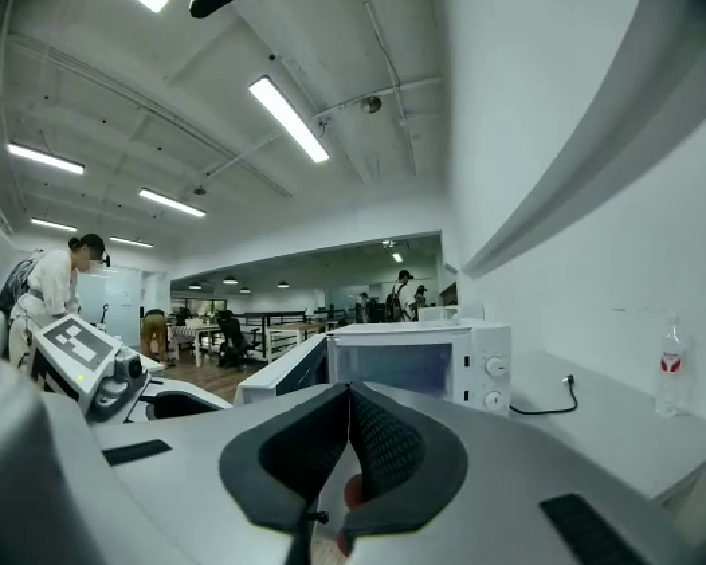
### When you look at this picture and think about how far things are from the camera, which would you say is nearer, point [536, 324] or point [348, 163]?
Out of point [536, 324] and point [348, 163], closest to the camera is point [536, 324].

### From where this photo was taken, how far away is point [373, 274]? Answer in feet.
The depth at point [373, 274] is 15.6ft.

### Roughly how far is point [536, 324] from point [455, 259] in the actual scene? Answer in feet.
The 3D distance between point [536, 324] and point [455, 259] comes to 5.9ft.

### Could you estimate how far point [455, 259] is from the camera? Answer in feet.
From the viewpoint of this photo, point [455, 259] is 8.6ft away.

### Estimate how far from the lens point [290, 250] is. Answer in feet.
In this image, the depth of point [290, 250] is roughly 12.0ft.

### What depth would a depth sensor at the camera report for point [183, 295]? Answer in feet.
From the lens, point [183, 295] is about 15.5ft away.

